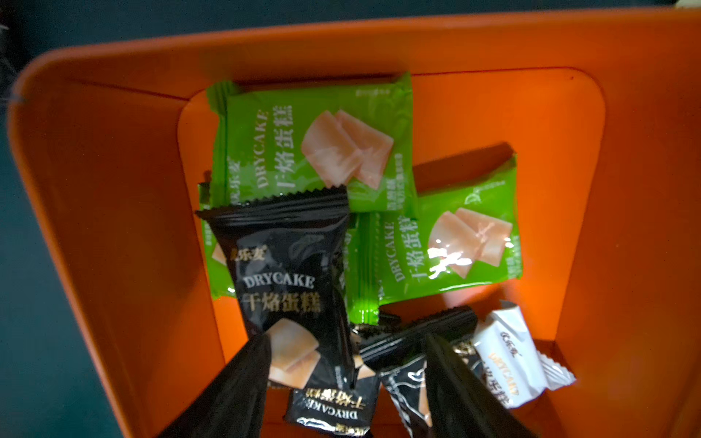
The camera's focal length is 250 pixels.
Camera frame vertical offset sign from the tool axis for the storage box at pixel x=114, y=189 = up
Camera frame vertical offset sign from the tool axis for the black packet at pixel x=292, y=265 = up
lateral correction for the black packet at pixel x=292, y=265 = left
